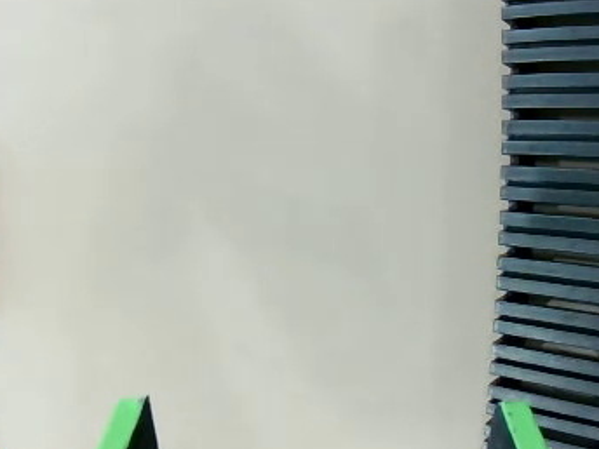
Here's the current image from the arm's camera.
distance from camera to the point at [349, 13] = 27.0 centimetres
distance from camera to the point at [443, 221] = 24.8 centimetres
distance from camera to the point at [305, 446] = 30.7 centimetres
distance from camera to the point at [187, 336] = 36.3 centimetres
distance from camera to the point at [140, 361] = 39.9 centimetres
distance from camera to the point at [103, 169] = 41.3 centimetres
distance camera to the point at [397, 155] = 25.9 centimetres
3D distance between the point at [187, 336] and the point at [140, 361] = 5.8 centimetres
